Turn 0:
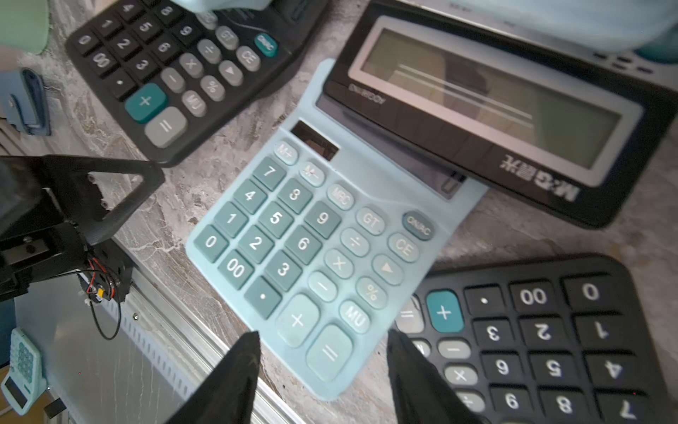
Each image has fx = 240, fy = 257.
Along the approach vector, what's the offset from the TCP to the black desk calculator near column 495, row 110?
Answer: 1.9 in
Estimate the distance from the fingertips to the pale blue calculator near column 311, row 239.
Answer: 1.9 in
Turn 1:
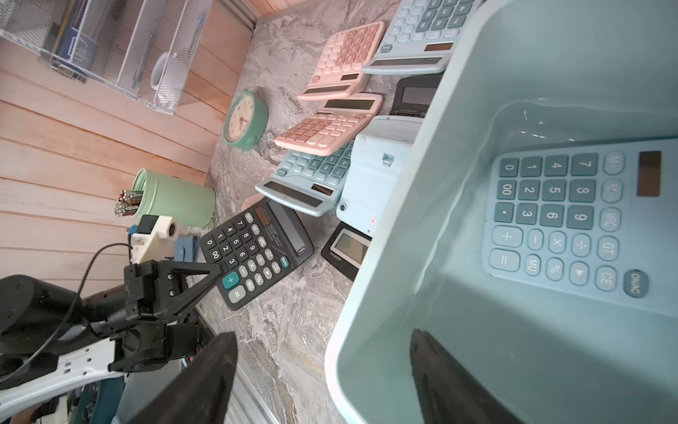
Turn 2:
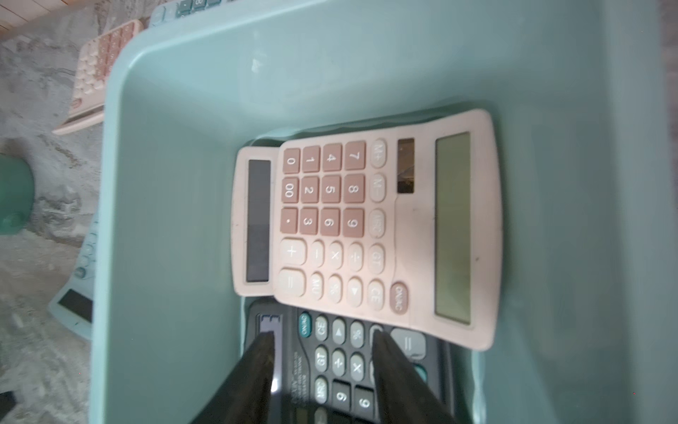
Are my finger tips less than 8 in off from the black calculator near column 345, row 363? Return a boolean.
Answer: true
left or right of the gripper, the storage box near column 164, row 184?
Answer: left
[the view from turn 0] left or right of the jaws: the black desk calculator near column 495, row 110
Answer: right
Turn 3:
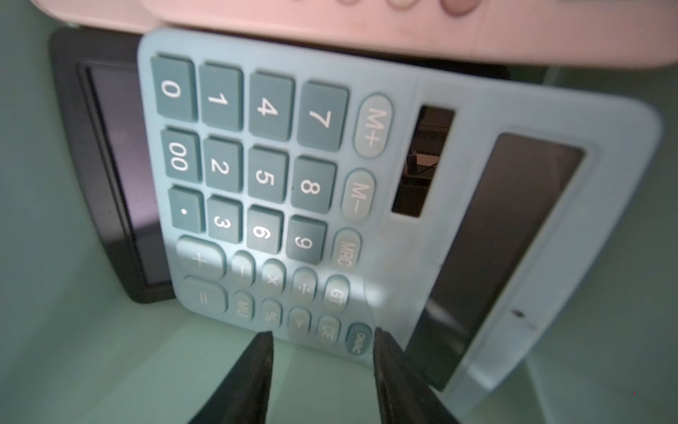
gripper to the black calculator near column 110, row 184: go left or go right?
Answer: left
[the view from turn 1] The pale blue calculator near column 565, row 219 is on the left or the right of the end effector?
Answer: right
